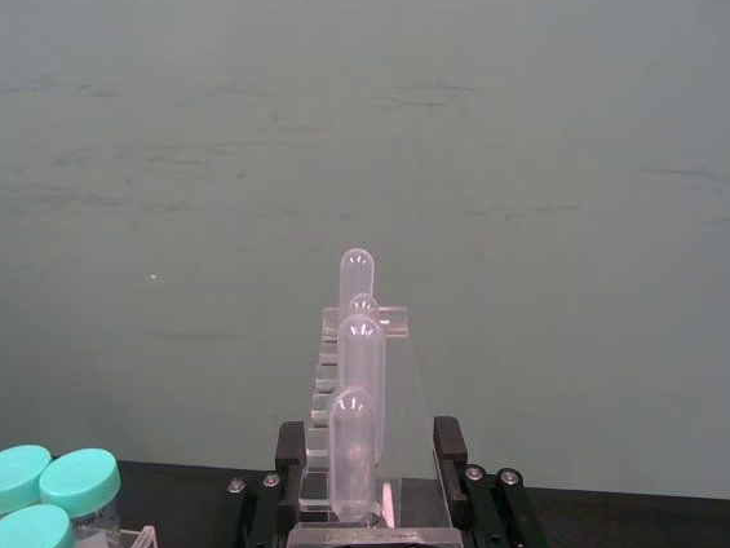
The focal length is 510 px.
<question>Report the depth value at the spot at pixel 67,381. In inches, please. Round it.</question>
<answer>Close to 28 inches.</answer>
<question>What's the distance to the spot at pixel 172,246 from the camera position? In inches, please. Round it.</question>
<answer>The spot at pixel 172,246 sits about 25 inches away.</answer>
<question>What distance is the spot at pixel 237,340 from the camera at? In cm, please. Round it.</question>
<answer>The spot at pixel 237,340 sits about 68 centimetres away.</answer>
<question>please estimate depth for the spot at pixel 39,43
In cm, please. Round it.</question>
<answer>Somewhere near 55 centimetres.</answer>
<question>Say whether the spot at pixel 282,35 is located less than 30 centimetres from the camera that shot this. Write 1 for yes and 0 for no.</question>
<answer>0</answer>
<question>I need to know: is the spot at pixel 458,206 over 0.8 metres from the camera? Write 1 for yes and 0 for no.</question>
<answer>0</answer>
